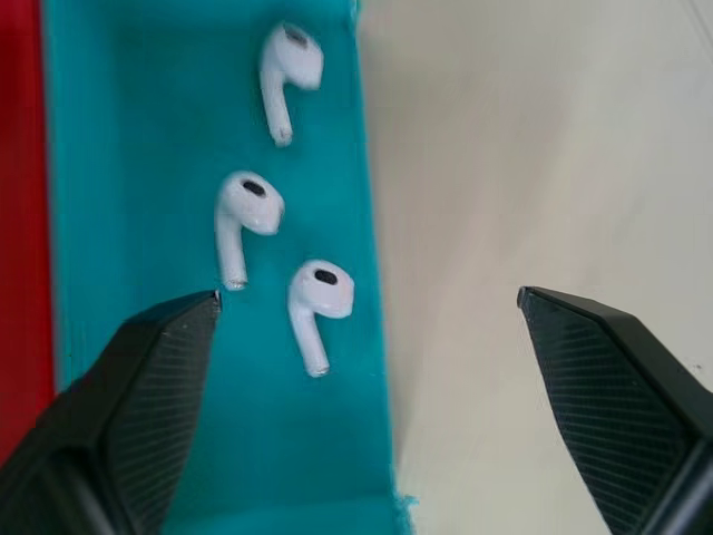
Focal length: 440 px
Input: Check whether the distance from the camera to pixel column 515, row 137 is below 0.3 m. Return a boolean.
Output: True
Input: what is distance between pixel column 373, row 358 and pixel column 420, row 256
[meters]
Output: 0.040 m
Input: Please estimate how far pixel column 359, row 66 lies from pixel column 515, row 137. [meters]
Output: 0.063 m
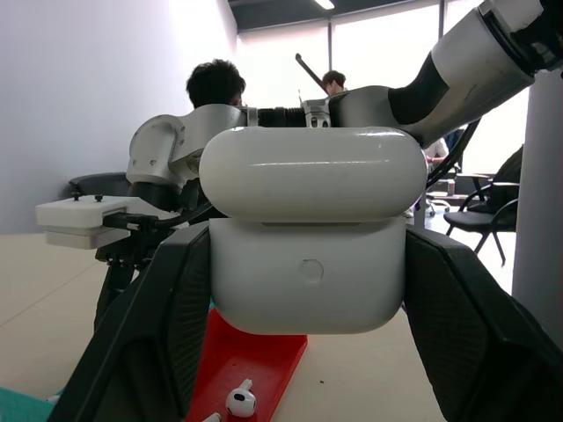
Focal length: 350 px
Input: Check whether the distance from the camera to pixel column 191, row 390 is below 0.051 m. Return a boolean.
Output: False
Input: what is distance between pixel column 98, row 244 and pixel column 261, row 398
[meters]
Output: 0.152 m
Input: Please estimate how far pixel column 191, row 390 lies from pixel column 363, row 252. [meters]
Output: 0.050 m
